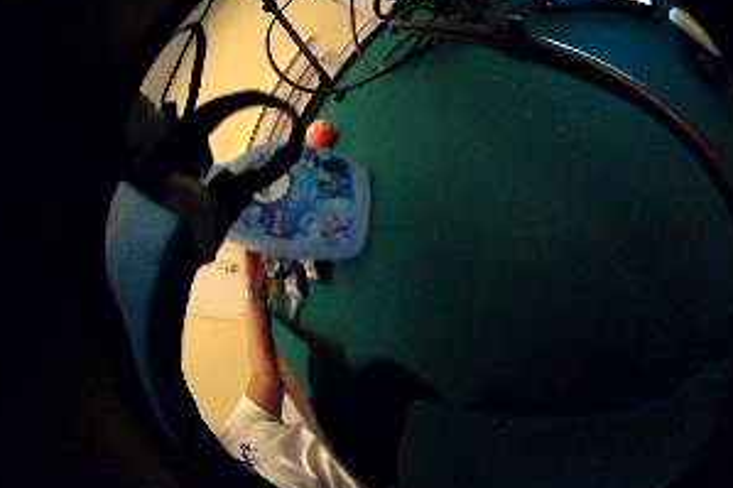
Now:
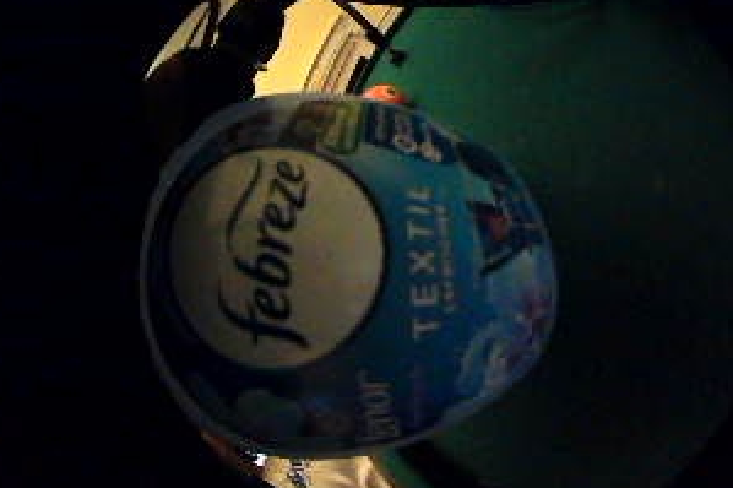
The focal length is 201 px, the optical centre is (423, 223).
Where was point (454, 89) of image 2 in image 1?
[354, 121]
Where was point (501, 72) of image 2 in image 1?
[369, 111]
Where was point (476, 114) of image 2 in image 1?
[356, 134]
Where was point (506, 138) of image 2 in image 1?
[360, 144]
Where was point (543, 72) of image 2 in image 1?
[379, 110]
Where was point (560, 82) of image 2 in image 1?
[381, 114]
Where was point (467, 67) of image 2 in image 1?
[362, 108]
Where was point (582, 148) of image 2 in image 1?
[376, 140]
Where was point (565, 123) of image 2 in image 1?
[375, 132]
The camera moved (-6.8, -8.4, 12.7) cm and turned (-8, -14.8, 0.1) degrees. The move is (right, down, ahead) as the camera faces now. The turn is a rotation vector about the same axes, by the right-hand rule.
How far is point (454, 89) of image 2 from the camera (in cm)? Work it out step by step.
Match in image 1: (354, 121)
Lens distortion: too large to triangulate
Estimated depth ≈ 15.8 cm
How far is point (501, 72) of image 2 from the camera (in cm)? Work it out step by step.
Match in image 1: (369, 111)
Lens distortion: too large to triangulate
Estimated depth ≈ 10.8 cm
